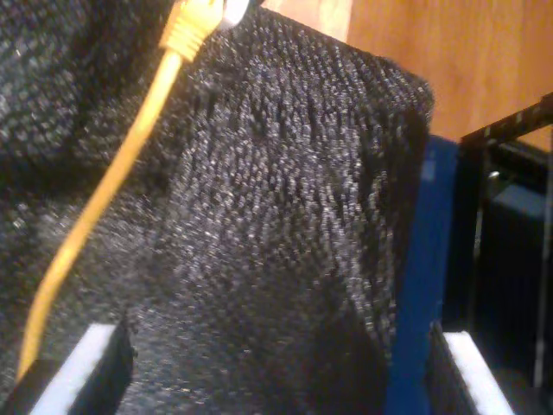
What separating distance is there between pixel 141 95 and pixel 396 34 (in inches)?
55.52

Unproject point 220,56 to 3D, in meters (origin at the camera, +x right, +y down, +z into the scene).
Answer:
(-0.054, -0.129, 0.458)

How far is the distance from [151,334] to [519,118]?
413mm

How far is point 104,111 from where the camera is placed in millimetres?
414

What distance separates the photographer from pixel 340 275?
1.571 feet

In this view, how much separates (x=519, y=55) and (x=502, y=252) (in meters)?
1.582

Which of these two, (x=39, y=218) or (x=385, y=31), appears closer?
(x=39, y=218)

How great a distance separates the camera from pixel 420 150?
53.7 centimetres

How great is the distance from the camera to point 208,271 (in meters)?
0.428

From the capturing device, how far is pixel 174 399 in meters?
0.403

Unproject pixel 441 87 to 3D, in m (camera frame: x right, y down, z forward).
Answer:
(0.518, -0.382, 1.721)

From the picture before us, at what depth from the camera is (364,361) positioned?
479mm

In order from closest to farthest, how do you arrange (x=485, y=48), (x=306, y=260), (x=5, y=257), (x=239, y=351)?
(x=5, y=257)
(x=239, y=351)
(x=306, y=260)
(x=485, y=48)

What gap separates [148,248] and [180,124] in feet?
0.346

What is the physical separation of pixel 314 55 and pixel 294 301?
23.0cm

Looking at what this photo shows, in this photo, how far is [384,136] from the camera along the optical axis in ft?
1.697

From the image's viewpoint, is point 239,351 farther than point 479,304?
No

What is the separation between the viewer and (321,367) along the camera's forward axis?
46.0 cm

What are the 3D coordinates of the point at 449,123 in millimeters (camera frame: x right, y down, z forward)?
(540, -266, 1712)

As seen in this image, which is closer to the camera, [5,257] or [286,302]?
[5,257]

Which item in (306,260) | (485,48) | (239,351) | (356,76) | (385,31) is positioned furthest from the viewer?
(485,48)

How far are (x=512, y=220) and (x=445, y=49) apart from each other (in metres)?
1.317

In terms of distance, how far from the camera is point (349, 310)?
18.87 inches
